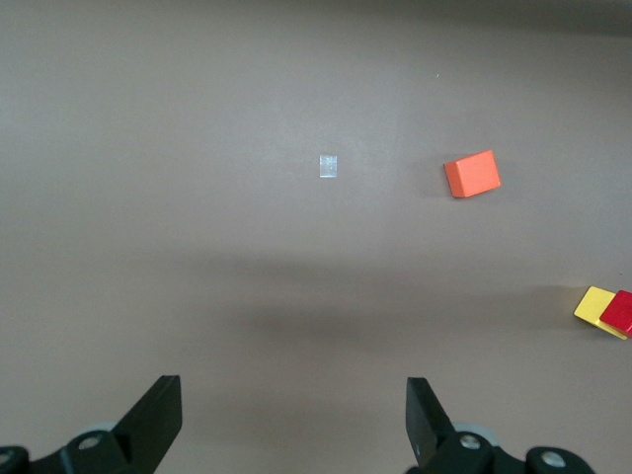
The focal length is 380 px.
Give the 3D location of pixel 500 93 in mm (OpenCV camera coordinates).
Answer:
(253, -207, 531)

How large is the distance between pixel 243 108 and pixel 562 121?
44.9cm

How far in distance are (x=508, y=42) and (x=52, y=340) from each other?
0.788 metres

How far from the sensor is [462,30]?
1.713 ft

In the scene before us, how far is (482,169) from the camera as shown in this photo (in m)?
0.497

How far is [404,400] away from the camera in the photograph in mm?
584

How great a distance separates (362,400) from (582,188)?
0.448 metres

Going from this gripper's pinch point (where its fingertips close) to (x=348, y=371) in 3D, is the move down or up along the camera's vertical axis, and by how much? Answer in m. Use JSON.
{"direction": "down", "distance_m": 0.135}

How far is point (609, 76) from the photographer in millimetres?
529

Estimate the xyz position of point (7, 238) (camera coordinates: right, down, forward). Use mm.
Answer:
(-455, -4, 553)

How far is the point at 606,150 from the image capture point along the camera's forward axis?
540 millimetres

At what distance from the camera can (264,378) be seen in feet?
1.902

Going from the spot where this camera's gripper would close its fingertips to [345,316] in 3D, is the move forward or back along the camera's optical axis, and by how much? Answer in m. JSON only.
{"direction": "forward", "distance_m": 0.404}

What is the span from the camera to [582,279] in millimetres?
562

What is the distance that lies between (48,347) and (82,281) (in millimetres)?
116

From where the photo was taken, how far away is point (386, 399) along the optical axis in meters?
0.584

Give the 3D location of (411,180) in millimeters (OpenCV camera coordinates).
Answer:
(131, -87, 545)

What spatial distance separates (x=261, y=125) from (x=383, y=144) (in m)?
0.174

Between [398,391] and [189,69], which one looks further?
[398,391]

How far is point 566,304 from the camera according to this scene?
1.859 feet

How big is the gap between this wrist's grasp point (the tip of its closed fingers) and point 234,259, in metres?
0.411

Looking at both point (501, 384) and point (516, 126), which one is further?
point (501, 384)

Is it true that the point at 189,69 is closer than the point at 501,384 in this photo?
Yes

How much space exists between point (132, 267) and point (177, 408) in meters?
0.466

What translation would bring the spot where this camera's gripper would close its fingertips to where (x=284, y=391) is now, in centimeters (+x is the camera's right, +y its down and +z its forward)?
(-4.2, 16.7, 41.8)
